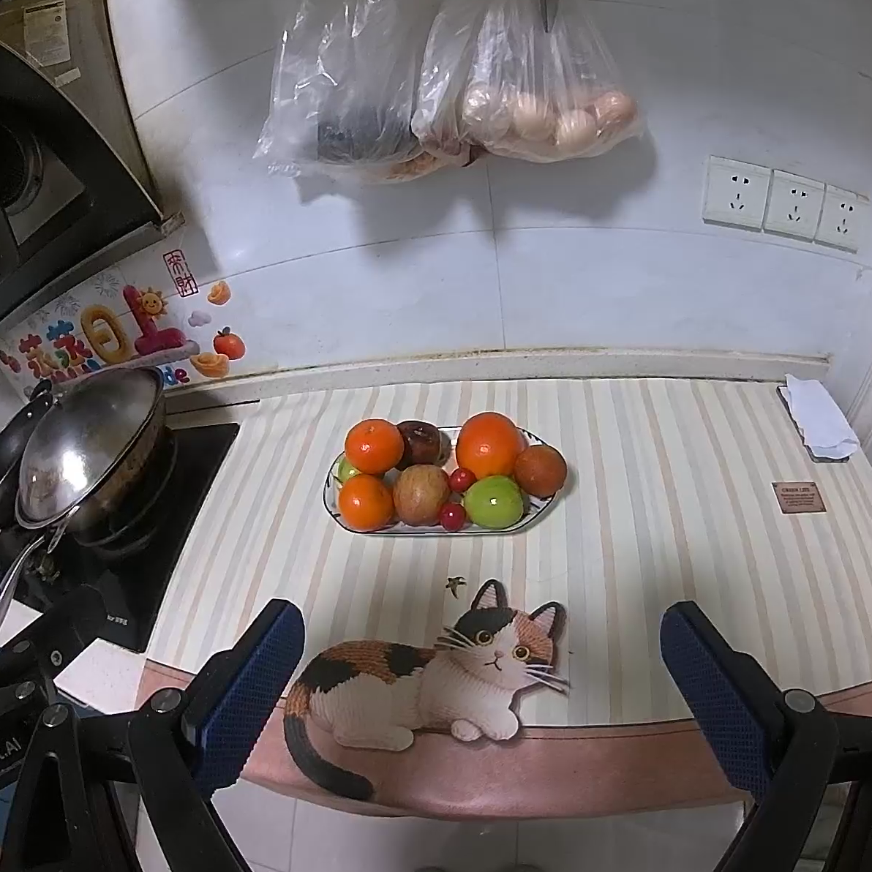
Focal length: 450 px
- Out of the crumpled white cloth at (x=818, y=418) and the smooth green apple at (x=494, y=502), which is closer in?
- the smooth green apple
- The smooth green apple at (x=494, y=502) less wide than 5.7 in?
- yes
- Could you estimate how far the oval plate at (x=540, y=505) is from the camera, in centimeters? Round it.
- approximately 49 cm
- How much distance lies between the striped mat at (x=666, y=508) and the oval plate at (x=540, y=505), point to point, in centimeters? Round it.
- approximately 15 cm
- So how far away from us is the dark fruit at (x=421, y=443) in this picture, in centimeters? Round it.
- approximately 51 cm
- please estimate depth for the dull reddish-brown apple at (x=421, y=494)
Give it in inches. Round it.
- approximately 18 in
